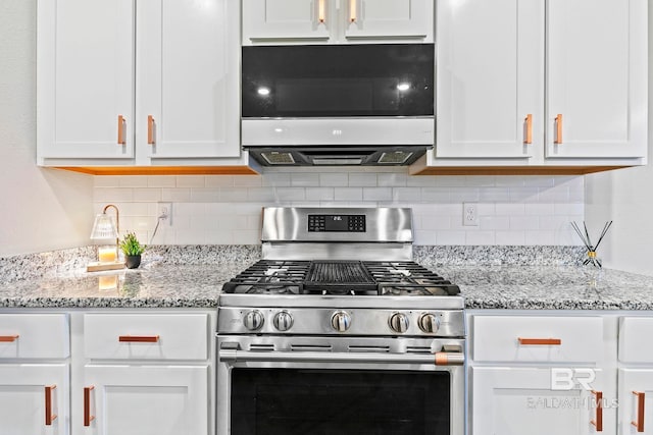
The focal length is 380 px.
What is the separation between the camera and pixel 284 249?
1947 millimetres

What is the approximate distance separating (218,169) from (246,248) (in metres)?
0.44

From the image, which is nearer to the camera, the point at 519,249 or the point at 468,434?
the point at 468,434

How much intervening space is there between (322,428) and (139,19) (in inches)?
71.1

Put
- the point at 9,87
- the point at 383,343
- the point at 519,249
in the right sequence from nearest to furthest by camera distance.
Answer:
the point at 383,343, the point at 9,87, the point at 519,249

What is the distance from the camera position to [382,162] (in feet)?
6.32

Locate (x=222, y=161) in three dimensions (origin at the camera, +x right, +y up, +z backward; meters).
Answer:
(-0.46, 0.25, -1.67)

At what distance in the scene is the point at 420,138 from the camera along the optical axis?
1.57 m

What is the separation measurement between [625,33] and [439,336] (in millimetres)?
1504

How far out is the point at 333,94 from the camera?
1.58m

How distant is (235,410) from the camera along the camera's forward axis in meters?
1.27

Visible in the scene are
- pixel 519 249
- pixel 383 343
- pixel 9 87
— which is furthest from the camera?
pixel 519 249

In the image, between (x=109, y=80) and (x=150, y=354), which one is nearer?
(x=150, y=354)

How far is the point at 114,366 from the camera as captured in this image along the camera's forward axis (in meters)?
1.28

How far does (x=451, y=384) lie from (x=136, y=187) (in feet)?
5.83

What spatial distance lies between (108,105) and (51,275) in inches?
31.5

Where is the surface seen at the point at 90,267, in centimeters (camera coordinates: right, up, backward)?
(-111, -23, -177)

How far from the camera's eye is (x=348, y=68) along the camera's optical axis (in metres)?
1.58

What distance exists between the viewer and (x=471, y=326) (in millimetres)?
1270

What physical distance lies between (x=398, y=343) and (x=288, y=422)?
0.46 meters

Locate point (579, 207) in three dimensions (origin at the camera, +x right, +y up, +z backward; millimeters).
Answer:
(1319, 53, -1965)

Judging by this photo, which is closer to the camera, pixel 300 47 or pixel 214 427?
pixel 214 427

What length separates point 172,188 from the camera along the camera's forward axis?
2.02 m
